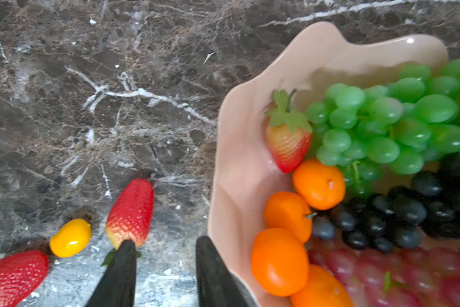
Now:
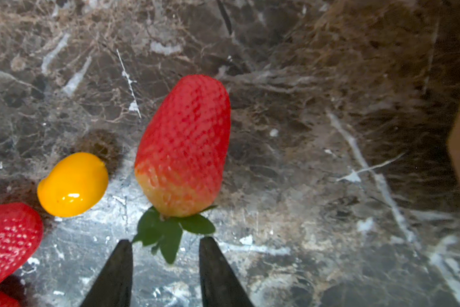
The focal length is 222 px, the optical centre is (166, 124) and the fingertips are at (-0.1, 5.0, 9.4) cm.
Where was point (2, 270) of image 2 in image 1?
[23, 292]
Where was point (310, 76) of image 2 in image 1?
[193, 179]
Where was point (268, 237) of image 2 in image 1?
[179, 269]
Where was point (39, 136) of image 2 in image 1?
[53, 209]
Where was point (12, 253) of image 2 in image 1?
[30, 281]
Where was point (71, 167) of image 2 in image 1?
[73, 226]
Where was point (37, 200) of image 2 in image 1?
[47, 248]
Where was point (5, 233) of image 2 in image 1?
[28, 268]
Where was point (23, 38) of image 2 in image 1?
[53, 157]
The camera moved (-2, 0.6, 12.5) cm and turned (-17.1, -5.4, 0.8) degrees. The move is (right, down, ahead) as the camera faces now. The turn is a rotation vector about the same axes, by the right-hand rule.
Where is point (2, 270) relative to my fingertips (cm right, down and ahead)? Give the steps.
Same point in image 1: (23, 292)
Lens distortion: small
Corrected for the turn = (23, 292) rotated by (17.1, 5.4, -0.8) degrees = (71, 201)
Parallax in x = 71 - 2 = 69 px
Pixels from centre = 71 - 166 = -95 px
Depth = (focal length * move right - pixels from centre * move ahead) / parallax = (222 * (-2) - (-95) * 12.5) / 69 = (-444 - (-1187.5)) / 69 = 743.5 / 69 = 10.8 cm
Right of the camera: about -8.1 cm
Down from the camera: about 6.7 cm
From the fingertips = (right, down, depth) - fingertips = (-8.1, 6.7, 10.8) - (-0.1, 5.0, 9.4) = (-8.0, 1.7, 1.4) cm
Would the fingertips close on that exact spot? no
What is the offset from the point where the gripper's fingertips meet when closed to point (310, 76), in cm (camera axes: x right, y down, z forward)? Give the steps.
Same point in image 1: (193, 179)
Lens distortion: small
Corrected for the turn = (193, 179) rotated by (17.1, 5.4, -0.8) degrees = (214, 111)
Parallax in x = 214 - 310 = -96 px
Pixels from centre = 214 - 166 = 48 px
Depth = (focal length * move right - pixels from centre * move ahead) / parallax = (222 * (-2) - 48 * 12.5) / (-96) = (-444 - 600) / (-96) = -1044 / (-96) = 10.9 cm
Right of the camera = (x - centre x) * depth / focal length = (310 - 166) * 10.9 / 222 = 7.1 cm
Down from the camera = (y - centre y) * depth / focal length = (76 - 124) * 10.9 / 222 = -2.4 cm
From the fingertips = (right, down, depth) - fingertips = (7.1, -2.4, 10.9) - (-0.1, 5.0, 9.4) = (7.2, -7.4, 1.5) cm
Would the fingertips close on that exact spot? no
